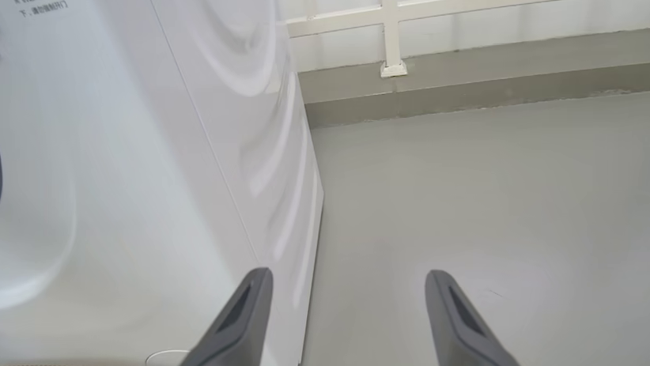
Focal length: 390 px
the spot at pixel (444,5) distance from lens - 33 inches
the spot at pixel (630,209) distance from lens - 22 inches
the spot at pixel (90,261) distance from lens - 12 inches
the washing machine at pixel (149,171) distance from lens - 10 inches
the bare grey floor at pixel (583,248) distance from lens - 20 inches
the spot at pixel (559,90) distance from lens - 33 inches
